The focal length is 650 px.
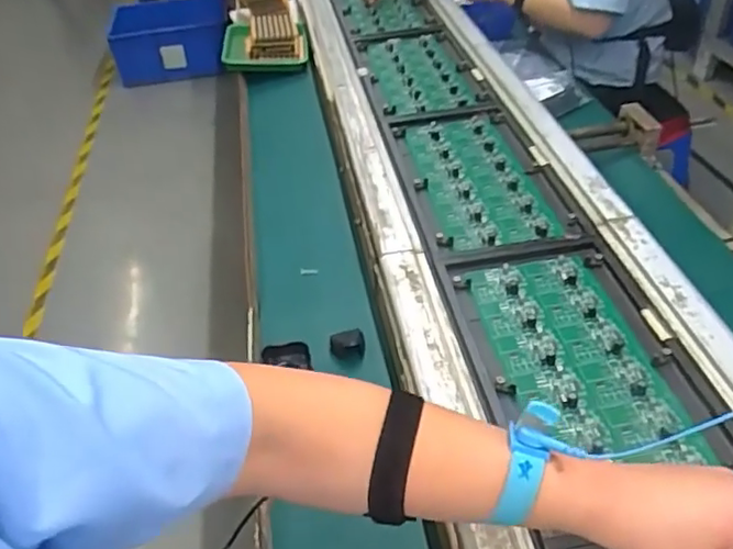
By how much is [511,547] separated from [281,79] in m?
1.040

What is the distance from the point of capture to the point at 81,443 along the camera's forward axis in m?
0.281

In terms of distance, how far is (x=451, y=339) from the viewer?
24.28 inches

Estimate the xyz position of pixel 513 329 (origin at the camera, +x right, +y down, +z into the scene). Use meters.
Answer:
(0.144, 0.054, 0.633)

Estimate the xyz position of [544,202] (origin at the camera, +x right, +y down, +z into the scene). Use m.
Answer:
(0.217, -0.088, 0.788)

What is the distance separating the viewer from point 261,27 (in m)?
1.391

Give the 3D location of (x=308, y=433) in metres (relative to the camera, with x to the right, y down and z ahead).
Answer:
(-0.033, 0.091, 0.372)

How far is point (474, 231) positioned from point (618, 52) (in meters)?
0.757

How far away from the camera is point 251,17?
1.422 meters

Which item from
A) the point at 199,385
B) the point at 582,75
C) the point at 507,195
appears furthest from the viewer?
the point at 582,75

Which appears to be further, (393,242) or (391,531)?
(393,242)

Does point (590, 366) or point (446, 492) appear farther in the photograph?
point (590, 366)

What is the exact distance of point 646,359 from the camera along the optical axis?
1.939 feet

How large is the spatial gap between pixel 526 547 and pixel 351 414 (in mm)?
189

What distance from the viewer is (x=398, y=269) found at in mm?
703

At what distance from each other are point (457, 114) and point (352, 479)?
2.288 feet

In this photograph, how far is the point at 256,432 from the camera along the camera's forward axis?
371mm

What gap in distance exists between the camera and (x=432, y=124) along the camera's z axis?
37.20 inches

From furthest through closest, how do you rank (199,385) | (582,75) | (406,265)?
(582,75) > (406,265) > (199,385)

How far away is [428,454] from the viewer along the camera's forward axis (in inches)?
14.86

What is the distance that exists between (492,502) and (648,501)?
3.44 inches

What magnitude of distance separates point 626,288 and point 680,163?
1.074 m

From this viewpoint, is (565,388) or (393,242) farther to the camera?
(393,242)
